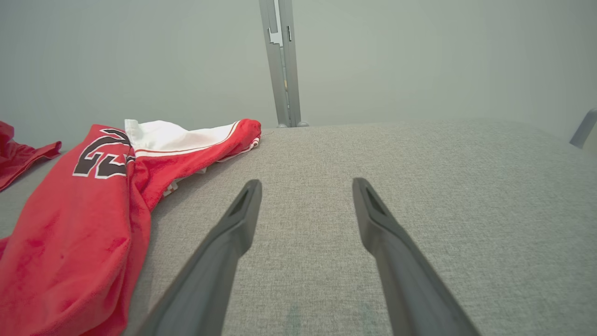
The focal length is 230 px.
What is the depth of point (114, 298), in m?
0.146
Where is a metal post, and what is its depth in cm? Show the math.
Location: (277, 62)
Endpoints: (269, 64), (296, 60)
Size in pixels = sqrt((296 - 269)**2 + (64 - 60)**2) = 27 px
Actual size ~ 7.7 cm
Distance from the camera = focal length * actual size / size in pixels = 230 * 7.7 / 27 = 65.6 cm
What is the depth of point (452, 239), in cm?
19.0
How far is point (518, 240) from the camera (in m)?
0.186
